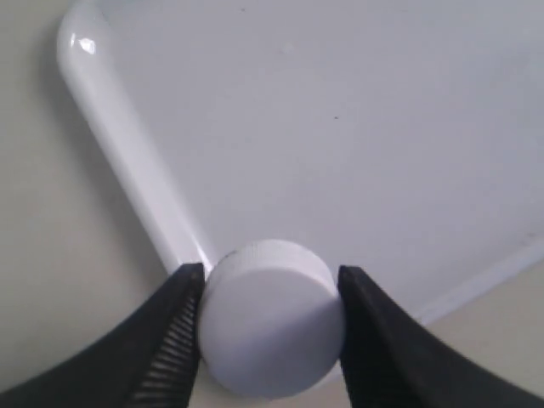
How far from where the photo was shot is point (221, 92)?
0.19 m

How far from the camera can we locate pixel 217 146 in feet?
0.63

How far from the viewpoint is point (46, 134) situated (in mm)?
196

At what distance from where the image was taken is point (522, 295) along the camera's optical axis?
6.51 inches

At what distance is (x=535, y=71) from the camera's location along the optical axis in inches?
7.24

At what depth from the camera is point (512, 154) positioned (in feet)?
0.59

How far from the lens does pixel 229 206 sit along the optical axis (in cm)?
18.7

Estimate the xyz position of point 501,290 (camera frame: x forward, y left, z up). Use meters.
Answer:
(0.167, -0.091, -0.041)

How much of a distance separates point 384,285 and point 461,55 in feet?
0.35

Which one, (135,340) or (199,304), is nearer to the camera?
(135,340)

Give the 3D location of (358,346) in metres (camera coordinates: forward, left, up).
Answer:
(0.093, -0.019, -0.036)

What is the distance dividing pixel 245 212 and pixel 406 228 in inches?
2.79

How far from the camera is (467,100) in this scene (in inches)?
7.34

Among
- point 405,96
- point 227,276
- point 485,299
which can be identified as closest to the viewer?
point 227,276

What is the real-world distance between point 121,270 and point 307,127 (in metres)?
0.10

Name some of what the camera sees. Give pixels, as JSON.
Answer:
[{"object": "bottle cap", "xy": [270, 323]}]

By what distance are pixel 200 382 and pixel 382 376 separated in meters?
0.03

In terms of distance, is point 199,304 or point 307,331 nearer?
point 307,331
